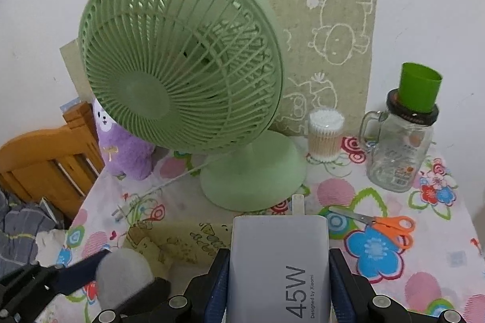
Q: How long is the cotton swab tub please? Round it. Write numbers in words.
A: Nine centimetres.
Q: For a 4 centimetres opening, is the cotton swab tub narrow enough?
A: No.
